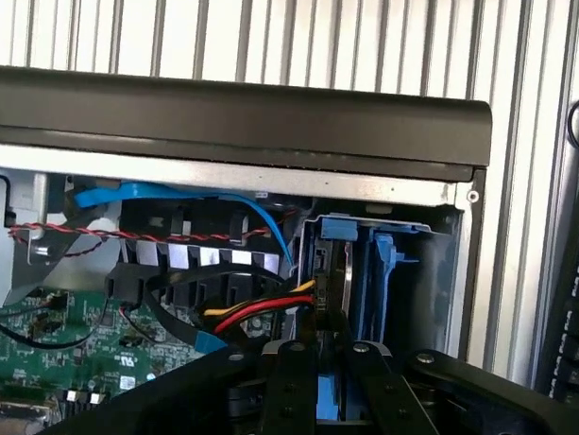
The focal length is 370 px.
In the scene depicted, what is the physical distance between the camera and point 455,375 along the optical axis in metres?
0.09

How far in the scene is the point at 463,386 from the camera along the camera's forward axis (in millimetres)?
87

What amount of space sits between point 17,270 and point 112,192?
13.1 cm

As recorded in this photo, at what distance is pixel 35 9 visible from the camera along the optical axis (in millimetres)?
349

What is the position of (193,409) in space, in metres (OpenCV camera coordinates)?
(-0.022, 0.044, 0.085)

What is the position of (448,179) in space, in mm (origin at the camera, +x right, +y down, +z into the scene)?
(67, -16, 157)

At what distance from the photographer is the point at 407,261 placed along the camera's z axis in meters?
0.21

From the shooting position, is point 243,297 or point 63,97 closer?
point 63,97

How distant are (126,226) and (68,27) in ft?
0.78

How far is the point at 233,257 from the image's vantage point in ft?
0.78

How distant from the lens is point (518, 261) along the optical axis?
1.068 feet

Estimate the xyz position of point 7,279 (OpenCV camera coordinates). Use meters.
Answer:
(-0.187, 0.041, 0.245)

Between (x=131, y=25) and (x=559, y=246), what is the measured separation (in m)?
0.44

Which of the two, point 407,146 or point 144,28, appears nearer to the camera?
point 407,146

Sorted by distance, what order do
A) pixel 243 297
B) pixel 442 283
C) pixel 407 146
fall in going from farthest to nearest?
1. pixel 243 297
2. pixel 442 283
3. pixel 407 146

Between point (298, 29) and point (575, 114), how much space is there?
0.26 m

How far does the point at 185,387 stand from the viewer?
8.4cm

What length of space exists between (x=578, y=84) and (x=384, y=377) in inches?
14.07

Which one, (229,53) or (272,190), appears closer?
(272,190)

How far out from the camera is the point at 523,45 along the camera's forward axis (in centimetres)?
32.1

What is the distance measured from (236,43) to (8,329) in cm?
32.0

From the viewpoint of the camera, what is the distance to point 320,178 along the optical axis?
16.1 centimetres

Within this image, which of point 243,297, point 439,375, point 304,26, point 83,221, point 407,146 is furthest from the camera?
point 304,26
